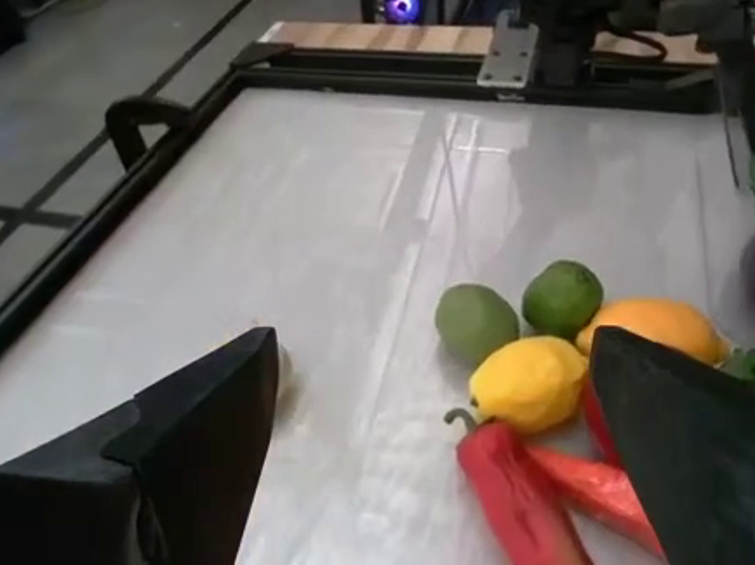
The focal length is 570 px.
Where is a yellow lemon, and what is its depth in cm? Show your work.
Location: (526, 381)
Endpoints: (477, 368), (579, 395)
Span in pixels = √((579 − 477)² + (395 − 368)²) = 106 px
Physical span ≈ 5.6 cm
Depth = focal length × physical span / span in pixels = 570 × 5.6 / 106 = 30.1 cm
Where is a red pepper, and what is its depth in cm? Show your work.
Location: (529, 522)
Endpoints: (482, 510), (542, 475)
Span in pixels = √((542 − 482)² + (510 − 475)²) = 69 px
Physical span ≈ 3.4 cm
Depth = focal length × physical span / span in pixels = 570 × 3.4 / 69 = 28.1 cm
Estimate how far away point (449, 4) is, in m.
2.25
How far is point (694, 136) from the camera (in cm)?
51.1
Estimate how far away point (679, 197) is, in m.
0.45
